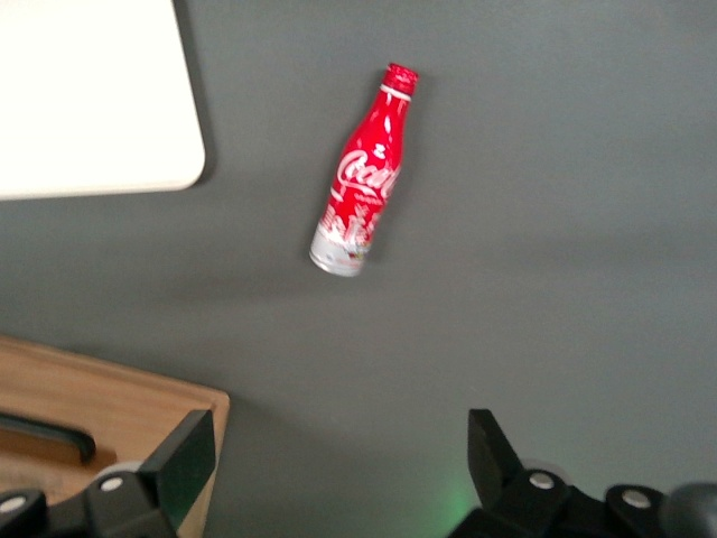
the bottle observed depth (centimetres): 36.2
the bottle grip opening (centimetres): 5.1
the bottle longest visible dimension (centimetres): 18.4
